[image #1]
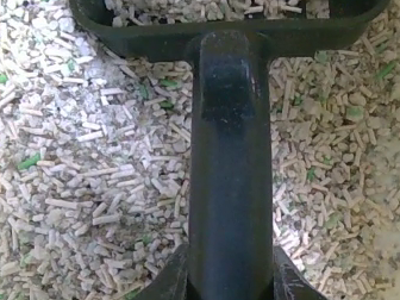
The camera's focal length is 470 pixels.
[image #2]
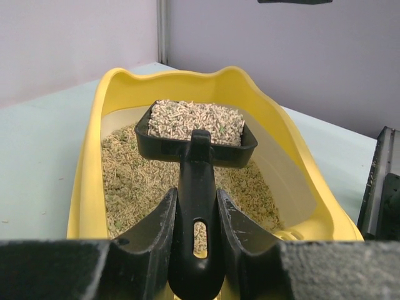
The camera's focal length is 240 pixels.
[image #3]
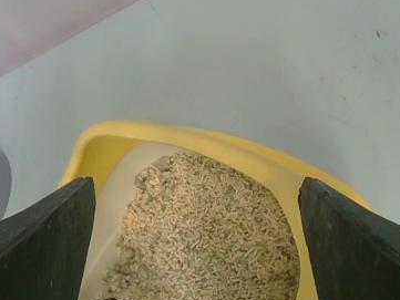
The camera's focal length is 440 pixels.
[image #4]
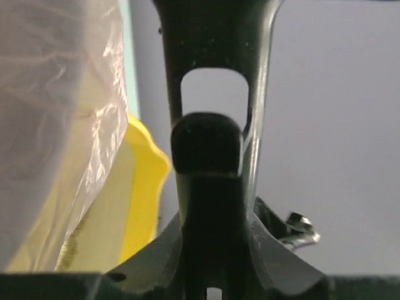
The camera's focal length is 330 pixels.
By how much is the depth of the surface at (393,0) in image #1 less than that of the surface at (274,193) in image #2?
8.1 in

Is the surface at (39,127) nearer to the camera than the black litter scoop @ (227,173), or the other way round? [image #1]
the black litter scoop @ (227,173)

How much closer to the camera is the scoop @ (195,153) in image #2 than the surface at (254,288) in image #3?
8.4 in

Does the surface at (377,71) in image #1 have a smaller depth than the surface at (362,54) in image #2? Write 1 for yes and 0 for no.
1

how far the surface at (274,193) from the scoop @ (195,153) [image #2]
10.2 in

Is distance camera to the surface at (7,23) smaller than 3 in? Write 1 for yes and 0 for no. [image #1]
0

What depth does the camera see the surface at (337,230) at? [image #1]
6.5 in

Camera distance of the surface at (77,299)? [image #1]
6.4 in

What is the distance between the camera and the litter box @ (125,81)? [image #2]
14.0 in

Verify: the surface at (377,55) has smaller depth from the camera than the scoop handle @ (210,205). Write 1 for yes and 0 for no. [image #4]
0

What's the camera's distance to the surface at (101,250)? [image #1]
6.4 in

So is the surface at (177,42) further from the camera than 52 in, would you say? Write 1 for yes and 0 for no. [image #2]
0

